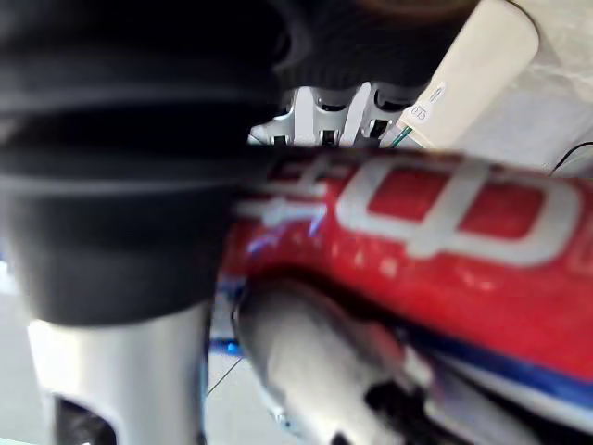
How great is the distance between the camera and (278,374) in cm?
6.9

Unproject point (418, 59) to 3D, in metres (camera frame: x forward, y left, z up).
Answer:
(0.074, -0.034, 0.045)

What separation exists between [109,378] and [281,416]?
0.040 m

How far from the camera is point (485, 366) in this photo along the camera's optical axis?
5.7 centimetres

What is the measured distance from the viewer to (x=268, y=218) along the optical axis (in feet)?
0.255

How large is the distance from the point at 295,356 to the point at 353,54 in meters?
0.074

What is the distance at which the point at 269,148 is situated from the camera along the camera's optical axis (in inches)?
3.07

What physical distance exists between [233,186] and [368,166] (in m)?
0.032

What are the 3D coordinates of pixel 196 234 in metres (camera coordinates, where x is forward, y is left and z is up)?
(0.060, 0.019, 0.000)

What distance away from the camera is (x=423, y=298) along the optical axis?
0.202ft

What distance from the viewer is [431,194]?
0.061 m

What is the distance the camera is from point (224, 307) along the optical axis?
83 mm

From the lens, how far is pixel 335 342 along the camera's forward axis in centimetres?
6.3

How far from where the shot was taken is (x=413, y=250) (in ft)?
0.206

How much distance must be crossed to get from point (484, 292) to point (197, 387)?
0.228 ft

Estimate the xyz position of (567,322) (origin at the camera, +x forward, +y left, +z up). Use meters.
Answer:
(0.051, -0.051, -0.016)

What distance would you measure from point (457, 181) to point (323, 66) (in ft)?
0.138

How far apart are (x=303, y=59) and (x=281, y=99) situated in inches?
0.49
